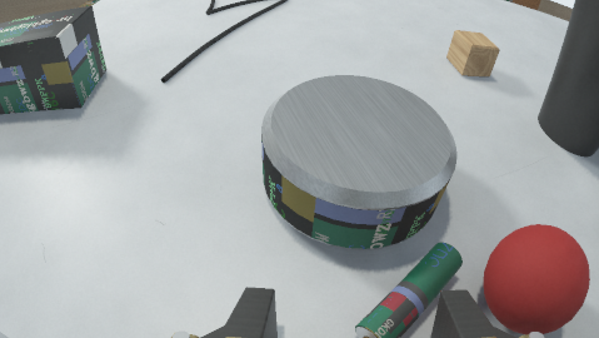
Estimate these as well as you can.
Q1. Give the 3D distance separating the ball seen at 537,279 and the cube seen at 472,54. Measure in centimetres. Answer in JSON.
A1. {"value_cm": 19.8}

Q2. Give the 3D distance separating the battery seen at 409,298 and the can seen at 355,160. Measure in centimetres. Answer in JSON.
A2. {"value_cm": 5.4}

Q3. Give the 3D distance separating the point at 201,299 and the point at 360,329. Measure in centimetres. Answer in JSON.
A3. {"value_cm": 5.9}

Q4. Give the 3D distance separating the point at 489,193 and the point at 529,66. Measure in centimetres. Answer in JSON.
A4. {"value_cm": 19.9}

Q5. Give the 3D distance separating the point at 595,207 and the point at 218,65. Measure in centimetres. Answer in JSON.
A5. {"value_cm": 26.5}

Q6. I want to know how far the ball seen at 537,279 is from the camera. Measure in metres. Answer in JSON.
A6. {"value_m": 0.096}

